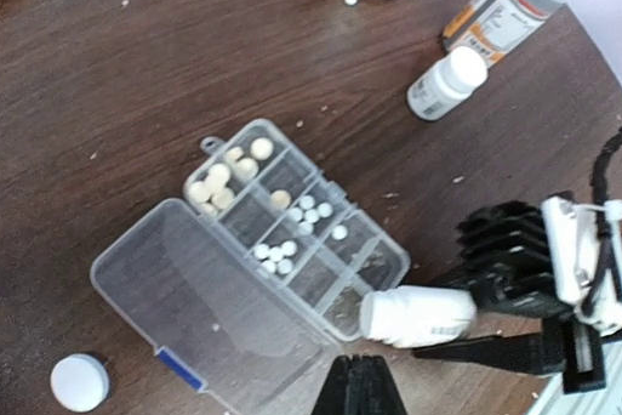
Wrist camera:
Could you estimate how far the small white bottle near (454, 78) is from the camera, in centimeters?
Approx. 26.3 cm
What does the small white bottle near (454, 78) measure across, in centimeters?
Approx. 3.2 cm
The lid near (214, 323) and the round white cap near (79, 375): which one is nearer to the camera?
The round white cap
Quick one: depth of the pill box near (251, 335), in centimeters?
Approx. 20.5 cm
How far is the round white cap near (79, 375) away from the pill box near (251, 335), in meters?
Approx. 0.097 m
